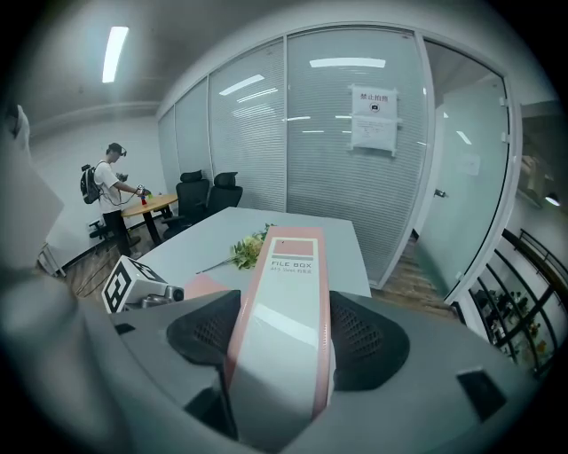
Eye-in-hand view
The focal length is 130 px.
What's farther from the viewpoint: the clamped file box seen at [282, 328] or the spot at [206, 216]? spot at [206, 216]
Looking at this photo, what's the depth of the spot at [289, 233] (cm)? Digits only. 11.6
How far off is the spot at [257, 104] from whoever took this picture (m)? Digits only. 0.999
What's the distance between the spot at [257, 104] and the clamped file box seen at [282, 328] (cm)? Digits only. 154.8
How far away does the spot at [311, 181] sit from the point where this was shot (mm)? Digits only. 1114
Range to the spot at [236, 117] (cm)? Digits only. 115.2
